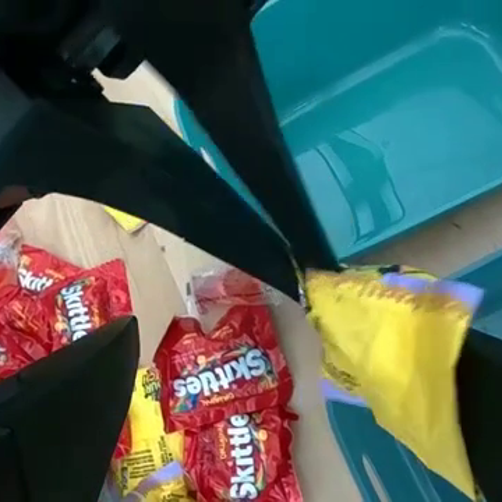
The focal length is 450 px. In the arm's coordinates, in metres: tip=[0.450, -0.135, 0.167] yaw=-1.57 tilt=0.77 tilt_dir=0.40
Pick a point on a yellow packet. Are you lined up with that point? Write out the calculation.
Yellow packet: at (392, 320)
Going straight down, the gripper lands at: (362, 378)
Error right in the image ≈ 0.025 m
Error up in the image ≈ -0.001 m
Image right, in the arm's axes = (cos(yaw), sin(yaw)) = (cos(-1.57), sin(-1.57)) = (0.001, -1.000)
Image up, in the arm's axes = (-sin(yaw), cos(yaw)) = (1.000, 0.001)
Move = error right * image right + error up * image up = 0.025 * (0.001, -1.000) + (-0.001) * (1.000, 0.001) = (-0.001, -0.025) m
Goal = tip + move = (0.450, -0.135) + (-0.001, -0.025) = (0.449, -0.160) m
Length of the move = sqrt((-0.001)^2 + (-0.025)^2) = 0.025 m
Lined up (within 0.02 m)? 0.025 >= 0.02, so no
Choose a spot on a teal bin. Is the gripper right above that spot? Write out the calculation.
Teal bin: at (438, 95)
Going straight down, the gripper lands at: (362, 378)
Error right in the image ≈ 0.062 m
Error up in the image ≈ 0.171 m
Image right, in the arm's axes = (cos(yaw), sin(yaw)) = (cos(-1.57), sin(-1.57)) = (0.001, -1.000)
Image up, in the arm's axes = (-sin(yaw), cos(yaw)) = (1.000, 0.001)
Move = error right * image right + error up * image up = 0.062 * (0.001, -1.000) + 0.171 * (1.000, 0.001) = (0.171, -0.062) m
Goal = tip + move = (0.450, -0.135) + (0.171, -0.062) = (0.621, -0.197) m
Length of the move = sqrt(0.171^2 + (-0.062)^2) = 0.182 m
Lined up (within 0.02 m)? 0.182 >= 0.02, so no
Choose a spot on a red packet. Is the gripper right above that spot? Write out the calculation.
Red packet: at (225, 364)
Going straight down, the gripper lands at: (362, 378)
Error right in the image ≈ -0.074 m
Error up in the image ≈ 0.008 m
Image right, in the arm's axes = (cos(yaw), sin(yaw)) = (cos(-1.57), sin(-1.57)) = (0.001, -1.000)
Image up, in the arm's axes = (-sin(yaw), cos(yaw)) = (1.000, 0.001)
Move = error right * image right + error up * image up = -0.074 * (0.001, -1.000) + 0.008 * (1.000, 0.001) = (0.008, 0.074) m
Goal = tip + move = (0.450, -0.135) + (0.008, 0.074) = (0.458, -0.061) m
Length of the move = sqrt(0.008^2 + 0.074^2) = 0.074 m
Lined up (within 0.02 m)? 0.074 >= 0.02, so no
